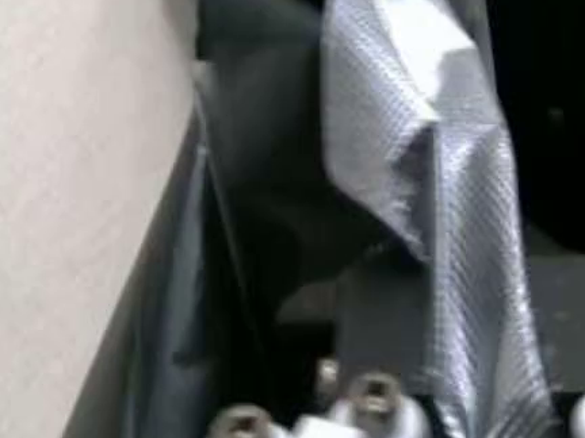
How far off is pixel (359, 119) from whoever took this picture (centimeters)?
12.3 cm
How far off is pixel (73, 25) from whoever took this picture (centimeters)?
23.0 cm
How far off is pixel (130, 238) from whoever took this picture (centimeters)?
23.1 cm
